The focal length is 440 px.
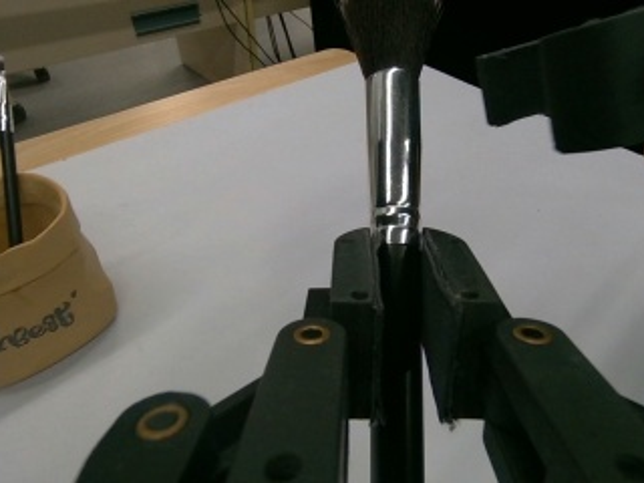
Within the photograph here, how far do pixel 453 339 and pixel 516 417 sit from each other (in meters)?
0.016

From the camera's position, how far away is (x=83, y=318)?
233 millimetres

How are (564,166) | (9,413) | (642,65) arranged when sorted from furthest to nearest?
(564,166)
(9,413)
(642,65)

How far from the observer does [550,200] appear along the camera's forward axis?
337 millimetres

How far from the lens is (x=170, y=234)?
313mm

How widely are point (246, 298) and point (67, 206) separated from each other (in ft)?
0.348

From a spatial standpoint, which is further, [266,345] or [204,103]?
[204,103]

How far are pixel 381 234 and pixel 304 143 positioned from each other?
32.3 cm

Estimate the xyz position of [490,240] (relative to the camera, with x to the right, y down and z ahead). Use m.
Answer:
(0.120, -0.001, 0.304)

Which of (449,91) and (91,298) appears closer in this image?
(91,298)

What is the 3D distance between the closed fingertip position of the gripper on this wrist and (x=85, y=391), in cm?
19.2

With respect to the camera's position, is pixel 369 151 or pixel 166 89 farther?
pixel 166 89

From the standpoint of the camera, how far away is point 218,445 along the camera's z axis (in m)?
0.063

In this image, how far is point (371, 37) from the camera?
3.68 inches

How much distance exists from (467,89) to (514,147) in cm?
12.4

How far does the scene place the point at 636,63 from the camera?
0.246ft

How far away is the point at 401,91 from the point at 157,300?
0.223 metres

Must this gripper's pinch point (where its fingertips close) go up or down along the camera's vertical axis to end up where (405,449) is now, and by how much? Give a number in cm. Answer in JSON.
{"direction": "down", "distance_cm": 3.2}

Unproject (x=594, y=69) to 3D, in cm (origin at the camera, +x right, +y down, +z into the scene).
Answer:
(5.1, -3.2, 7.7)

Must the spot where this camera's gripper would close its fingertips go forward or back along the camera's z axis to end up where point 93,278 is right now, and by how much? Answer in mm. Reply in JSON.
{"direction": "forward", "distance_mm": 124}

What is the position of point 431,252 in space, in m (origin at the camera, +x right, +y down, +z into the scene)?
(0.022, 0.002, 0.087)

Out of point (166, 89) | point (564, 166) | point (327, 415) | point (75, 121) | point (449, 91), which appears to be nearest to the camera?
point (327, 415)

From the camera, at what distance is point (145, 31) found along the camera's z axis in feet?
4.495

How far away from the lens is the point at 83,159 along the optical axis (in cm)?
38.1

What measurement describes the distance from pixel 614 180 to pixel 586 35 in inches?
13.52

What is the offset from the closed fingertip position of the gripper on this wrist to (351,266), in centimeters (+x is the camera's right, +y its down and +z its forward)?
(-1.2, -0.3, -2.9)

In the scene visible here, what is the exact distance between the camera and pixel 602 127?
0.263 ft
